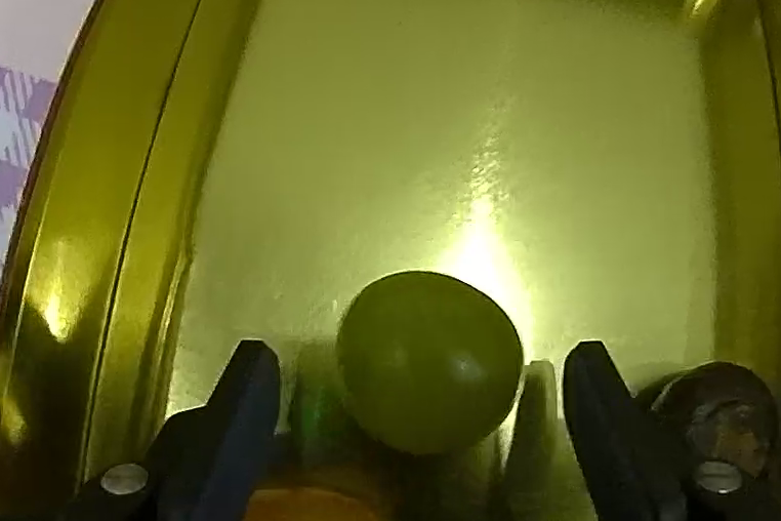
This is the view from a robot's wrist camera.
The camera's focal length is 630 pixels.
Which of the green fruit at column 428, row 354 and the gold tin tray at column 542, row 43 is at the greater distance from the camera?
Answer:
Looks like the gold tin tray.
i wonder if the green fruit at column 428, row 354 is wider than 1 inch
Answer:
Yep.
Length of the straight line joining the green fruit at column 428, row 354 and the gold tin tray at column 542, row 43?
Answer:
About 3.8 inches apart.
